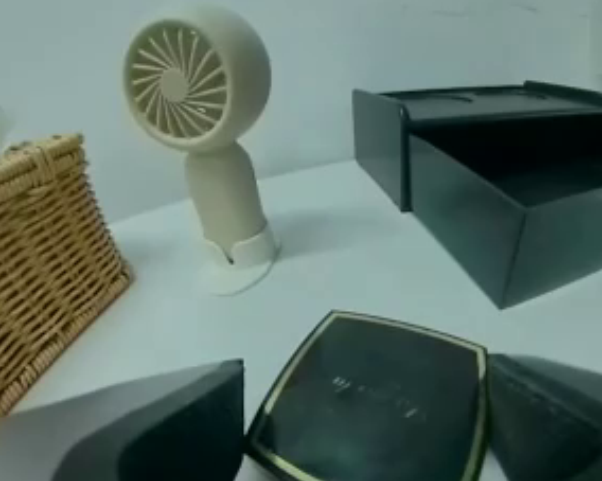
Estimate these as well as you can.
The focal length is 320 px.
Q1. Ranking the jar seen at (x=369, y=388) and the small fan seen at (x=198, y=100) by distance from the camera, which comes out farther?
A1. The small fan

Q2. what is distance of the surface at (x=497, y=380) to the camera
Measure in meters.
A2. 0.078 meters

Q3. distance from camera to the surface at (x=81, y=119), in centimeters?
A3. 32.9 centimeters

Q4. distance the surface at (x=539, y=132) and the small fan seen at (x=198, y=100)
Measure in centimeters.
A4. 27.0 centimeters

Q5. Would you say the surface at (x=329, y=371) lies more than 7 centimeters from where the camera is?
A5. Yes

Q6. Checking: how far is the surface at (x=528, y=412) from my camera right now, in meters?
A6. 0.063 meters

